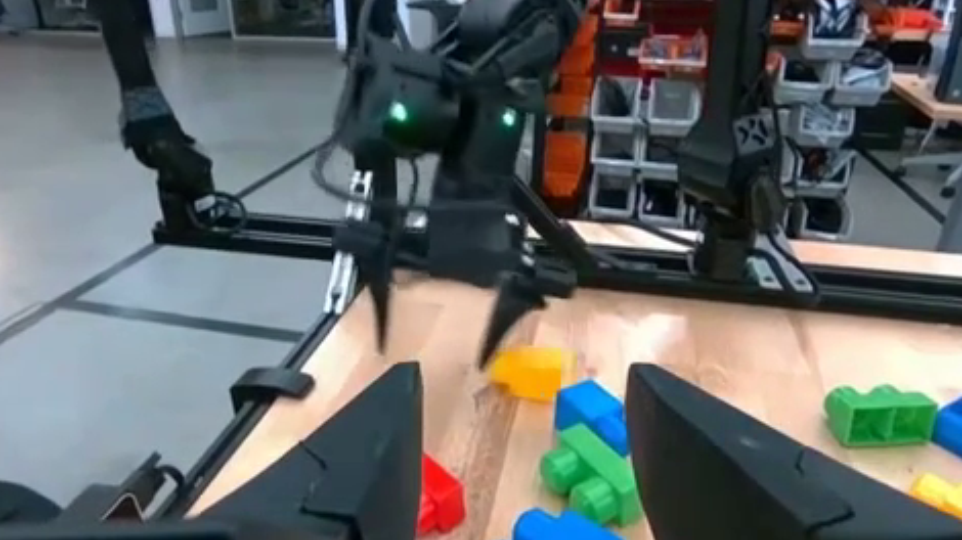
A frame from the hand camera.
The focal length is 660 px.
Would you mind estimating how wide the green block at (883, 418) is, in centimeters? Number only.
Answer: 4.0
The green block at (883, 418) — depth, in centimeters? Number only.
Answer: 46.1
